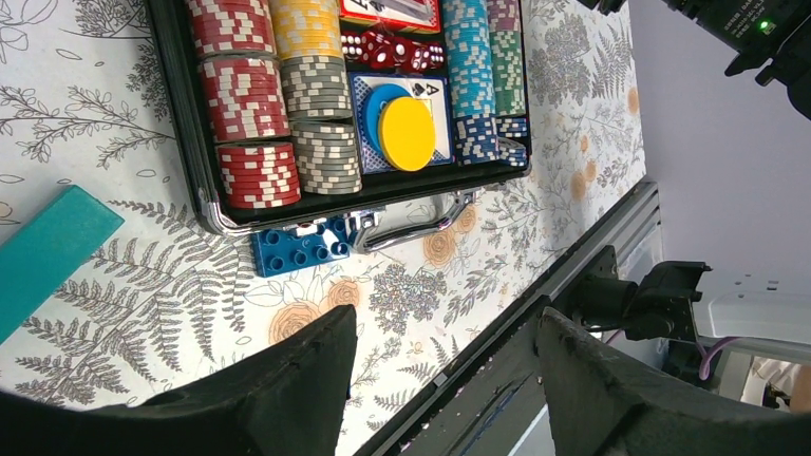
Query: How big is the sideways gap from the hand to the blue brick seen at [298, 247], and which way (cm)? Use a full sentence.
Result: With respect to the gripper tips, the lateral displacement of the blue brick seen at [298, 247] is 9.5 centimetres left.
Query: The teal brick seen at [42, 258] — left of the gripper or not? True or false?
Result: true
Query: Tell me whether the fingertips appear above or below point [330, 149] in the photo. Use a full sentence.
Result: The fingertips appear below point [330, 149] in the photo.
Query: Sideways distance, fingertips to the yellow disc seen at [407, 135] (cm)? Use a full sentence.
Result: The side-to-side move that centers the gripper on the yellow disc seen at [407, 135] is 2.7 centimetres left.
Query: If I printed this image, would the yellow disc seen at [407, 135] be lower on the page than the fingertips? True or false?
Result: False.
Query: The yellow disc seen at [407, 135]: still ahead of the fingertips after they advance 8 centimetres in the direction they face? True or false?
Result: true
